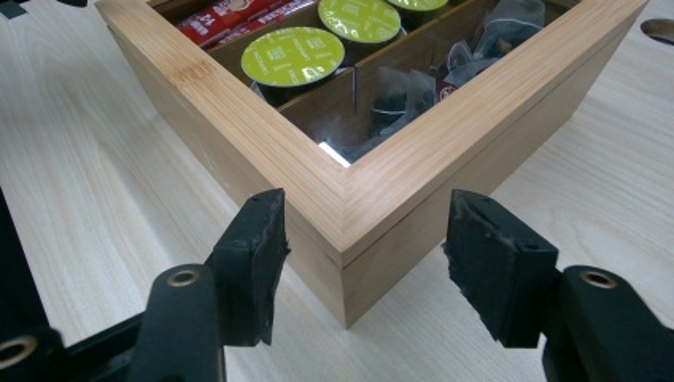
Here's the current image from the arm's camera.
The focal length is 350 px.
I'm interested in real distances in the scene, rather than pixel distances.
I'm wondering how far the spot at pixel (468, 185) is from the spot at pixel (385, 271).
2.2 inches

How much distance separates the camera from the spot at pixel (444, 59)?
8.8 inches

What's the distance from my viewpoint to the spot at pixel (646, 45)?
12.2 inches

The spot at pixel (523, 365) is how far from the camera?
6.4 inches

